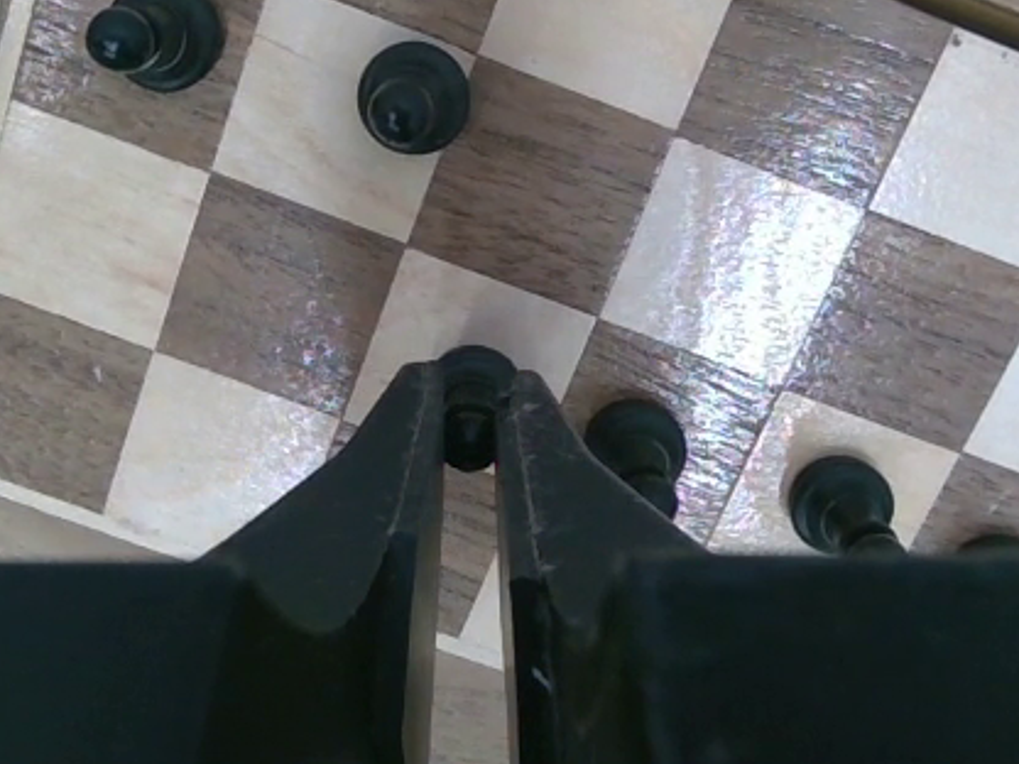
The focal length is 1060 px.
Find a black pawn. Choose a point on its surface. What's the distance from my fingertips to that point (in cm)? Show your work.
Where the fingertips would meet: pixel (465, 394), depth ≈ 14.9 cm
Black pawn: pixel (417, 86), depth ≈ 14.3 cm
Forward = object depth − fingertip depth = 14.3 − 14.9 = -0.6 cm
Right of the fingertips ≈ -0.6 cm
Down from the fingertips ≈ -4.2 cm
Straight-line distance = √(forward² + right² + down²) = √((-0.6)² + (-0.6)² + (-4.2)²) = 4.3 cm
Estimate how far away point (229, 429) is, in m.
0.165
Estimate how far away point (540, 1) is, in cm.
14.8
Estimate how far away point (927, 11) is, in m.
0.150
